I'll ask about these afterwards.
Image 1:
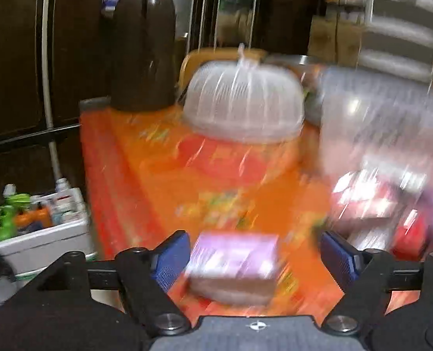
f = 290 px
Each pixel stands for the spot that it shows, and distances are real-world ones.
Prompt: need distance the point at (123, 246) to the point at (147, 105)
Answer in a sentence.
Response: The distance from the point at (123, 246) to the point at (147, 105) is 402 millimetres.

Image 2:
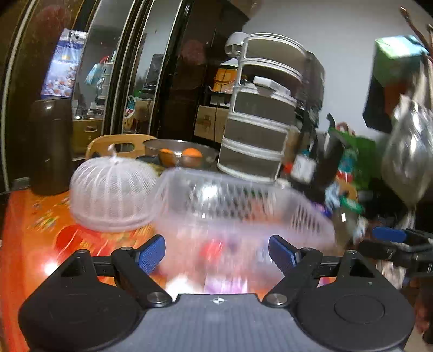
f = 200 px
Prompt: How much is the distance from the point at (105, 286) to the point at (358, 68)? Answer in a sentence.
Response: The direct distance between the point at (105, 286) and the point at (358, 68) works out to 1580 millimetres.

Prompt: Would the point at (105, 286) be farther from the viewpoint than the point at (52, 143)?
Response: nope

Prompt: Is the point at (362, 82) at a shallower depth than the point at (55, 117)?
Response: nope

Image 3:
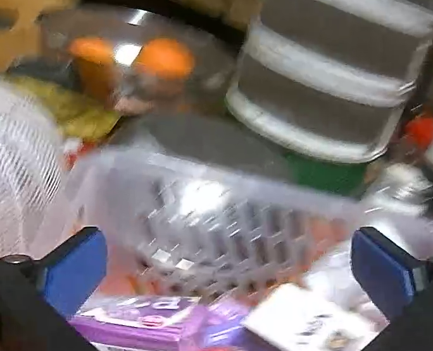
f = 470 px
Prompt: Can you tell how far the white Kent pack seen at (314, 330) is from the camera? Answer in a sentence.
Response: The estimated depth of the white Kent pack seen at (314, 330) from the camera is 242 millimetres.

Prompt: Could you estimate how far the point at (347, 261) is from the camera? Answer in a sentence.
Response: The estimated depth of the point at (347, 261) from the camera is 304 millimetres.

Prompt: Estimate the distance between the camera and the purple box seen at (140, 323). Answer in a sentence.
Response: The photo places the purple box seen at (140, 323) at a depth of 204 millimetres.

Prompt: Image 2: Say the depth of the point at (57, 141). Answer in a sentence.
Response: The depth at the point at (57, 141) is 381 millimetres.

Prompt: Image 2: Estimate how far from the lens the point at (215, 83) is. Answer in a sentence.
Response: The point at (215, 83) lies at roughly 1309 millimetres from the camera.

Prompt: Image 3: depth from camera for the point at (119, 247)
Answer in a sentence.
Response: The distance between the lens and the point at (119, 247) is 327 millimetres.

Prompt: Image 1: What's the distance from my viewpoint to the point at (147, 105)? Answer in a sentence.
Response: The camera sees the point at (147, 105) at a depth of 586 millimetres.

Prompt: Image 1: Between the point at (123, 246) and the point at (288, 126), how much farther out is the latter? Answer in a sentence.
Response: Depth-wise, the point at (288, 126) exceeds the point at (123, 246) by 237 millimetres.

